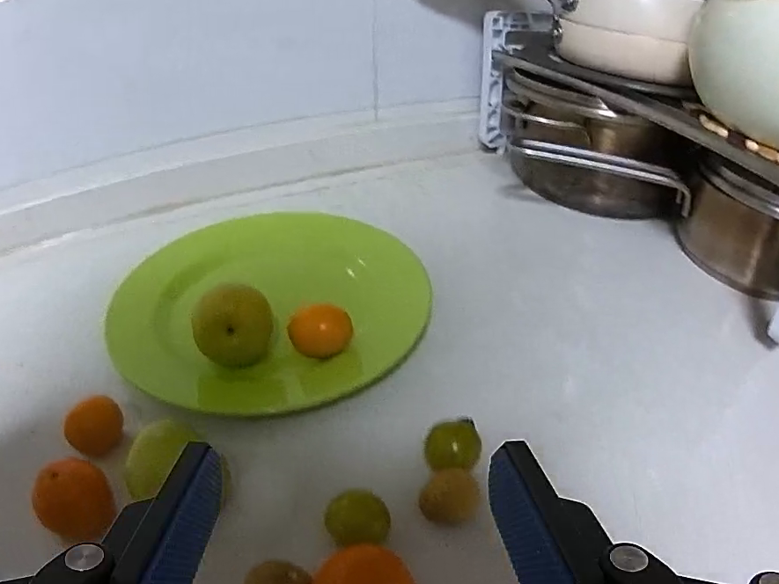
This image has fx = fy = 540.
If x runs from the photo's left edge rightward, is the small orange located at [320, 328]'s x minus the yellow-green fruit located at [447, 499]'s x positive?
A. no
B. yes
A. no

Taking error as where the robot ended minus where it should be, in image x increasing rightward: if it should be at the small orange located at [320, 328] but ended at the yellow-green fruit located at [447, 499], is the error negative or positive?
A. positive
B. negative
A. positive

A curtain is raised over the photo from its bottom edge. Which of the yellow-green fruit located at [447, 499] or the small orange located at [320, 328] gets covered first?
A. the small orange
B. the yellow-green fruit
B. the yellow-green fruit

